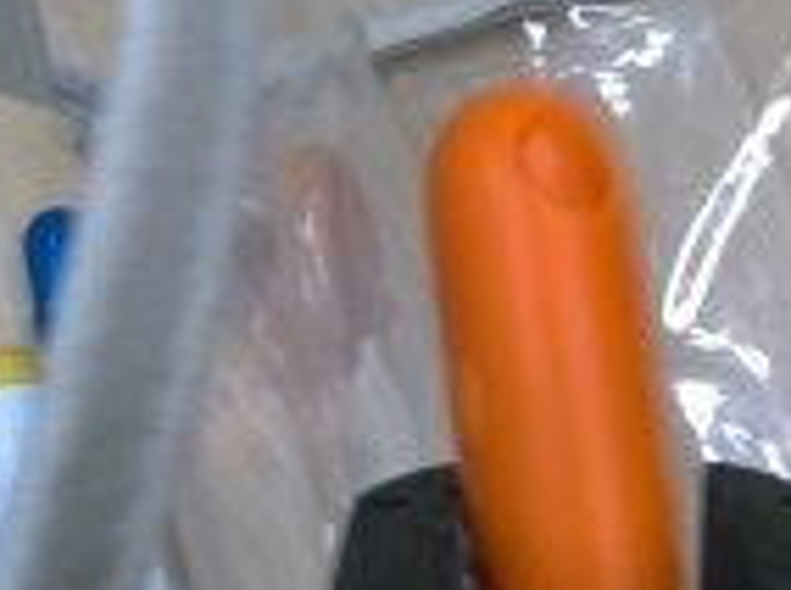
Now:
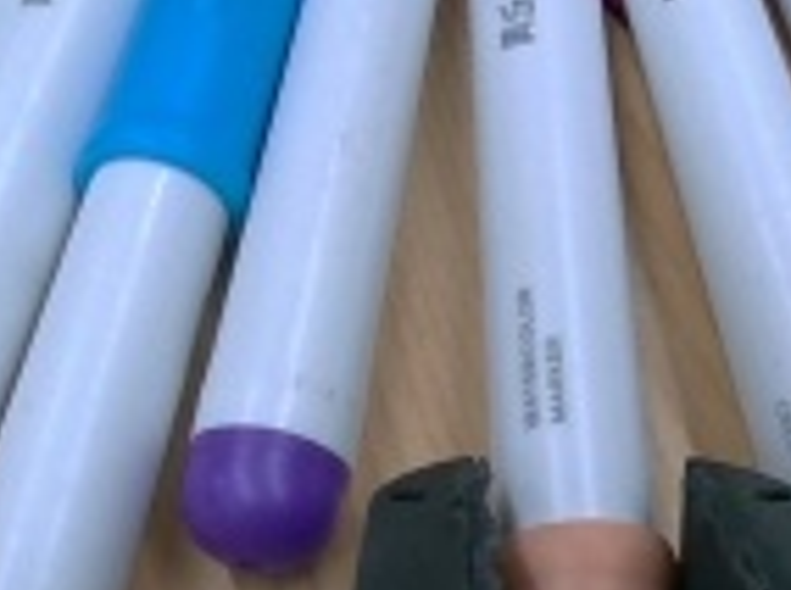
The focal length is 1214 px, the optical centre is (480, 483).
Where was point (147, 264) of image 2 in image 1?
out of view
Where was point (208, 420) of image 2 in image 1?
out of view
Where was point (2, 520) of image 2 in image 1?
out of view
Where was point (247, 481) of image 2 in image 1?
out of view
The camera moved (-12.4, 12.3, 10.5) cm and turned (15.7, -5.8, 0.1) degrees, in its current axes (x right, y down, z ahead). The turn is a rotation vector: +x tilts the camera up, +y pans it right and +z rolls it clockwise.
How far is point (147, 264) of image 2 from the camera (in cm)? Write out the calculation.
In image 1: out of view, so can't triangulate
Depth by eye ≈ 11.5 cm
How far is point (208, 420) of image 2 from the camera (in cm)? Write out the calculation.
In image 1: out of view, so can't triangulate
Depth by eye ≈ 10.7 cm
